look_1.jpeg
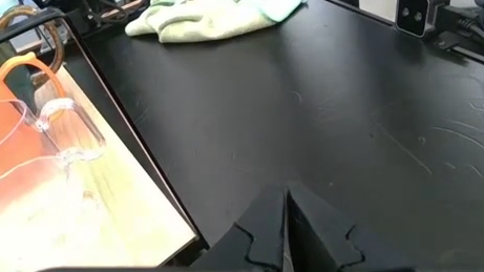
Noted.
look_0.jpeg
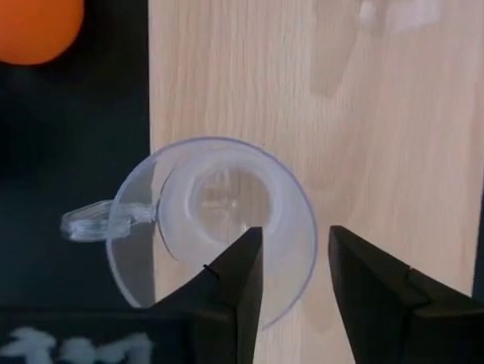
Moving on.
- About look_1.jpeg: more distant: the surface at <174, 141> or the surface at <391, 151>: surface at <174, 141>
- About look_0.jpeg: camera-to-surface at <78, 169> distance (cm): 24.4
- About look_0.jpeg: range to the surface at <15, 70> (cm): 24.0
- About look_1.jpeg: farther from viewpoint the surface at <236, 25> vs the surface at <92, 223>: surface at <236, 25>
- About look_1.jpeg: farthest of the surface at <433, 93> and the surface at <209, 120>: surface at <209, 120>
